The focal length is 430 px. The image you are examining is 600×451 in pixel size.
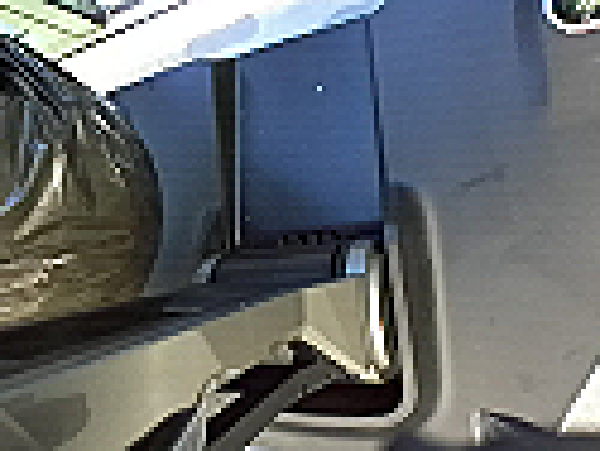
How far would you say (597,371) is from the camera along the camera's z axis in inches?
14.76

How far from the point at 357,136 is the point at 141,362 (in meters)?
0.38

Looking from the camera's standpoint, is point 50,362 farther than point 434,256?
No

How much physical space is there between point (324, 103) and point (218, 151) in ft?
0.46

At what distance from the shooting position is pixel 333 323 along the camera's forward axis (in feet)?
1.06

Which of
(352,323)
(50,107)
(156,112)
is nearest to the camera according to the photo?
(50,107)

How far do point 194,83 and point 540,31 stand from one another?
0.37 metres

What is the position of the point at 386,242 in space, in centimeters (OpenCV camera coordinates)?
(8.0, 1.6, 40.6)

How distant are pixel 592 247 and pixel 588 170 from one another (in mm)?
65

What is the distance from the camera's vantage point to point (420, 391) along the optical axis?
413mm

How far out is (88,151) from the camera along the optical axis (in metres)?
0.28

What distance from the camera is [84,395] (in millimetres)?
127

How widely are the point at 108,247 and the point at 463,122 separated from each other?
32.5 centimetres

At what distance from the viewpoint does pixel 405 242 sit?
0.42 metres

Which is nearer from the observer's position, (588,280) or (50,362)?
(50,362)

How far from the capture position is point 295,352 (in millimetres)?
316

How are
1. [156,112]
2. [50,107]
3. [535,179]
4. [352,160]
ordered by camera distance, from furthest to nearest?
[156,112] > [352,160] > [535,179] > [50,107]

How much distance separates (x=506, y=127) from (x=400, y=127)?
9.2cm

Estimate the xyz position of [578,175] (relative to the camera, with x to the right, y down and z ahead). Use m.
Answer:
(0.238, -0.043, 0.381)

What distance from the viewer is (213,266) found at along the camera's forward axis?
1.538 feet

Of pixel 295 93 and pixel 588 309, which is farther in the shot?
pixel 295 93

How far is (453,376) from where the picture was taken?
40.7cm

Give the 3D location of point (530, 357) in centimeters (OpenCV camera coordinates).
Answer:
(20.3, 11.7, 39.2)
